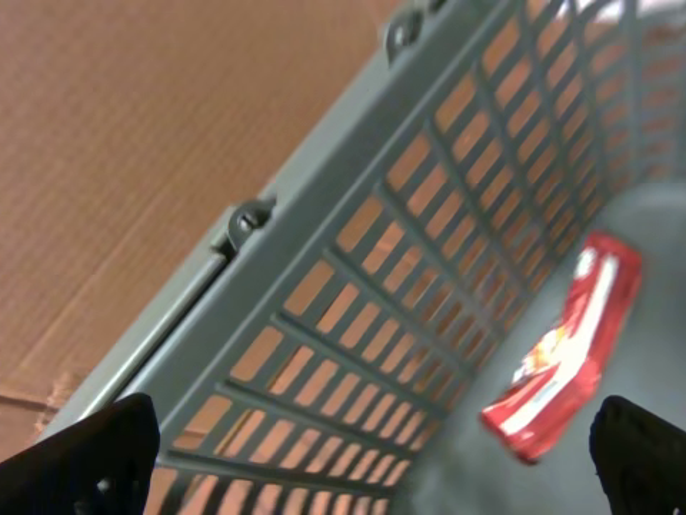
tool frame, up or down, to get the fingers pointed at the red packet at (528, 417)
To aim directly at the red packet at (528, 417), the end effector must shift, in its own frame, down.
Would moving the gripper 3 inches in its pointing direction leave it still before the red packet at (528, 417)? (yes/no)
Yes.
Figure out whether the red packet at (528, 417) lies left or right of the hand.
For alignment with the red packet at (528, 417), the direction of travel is right.
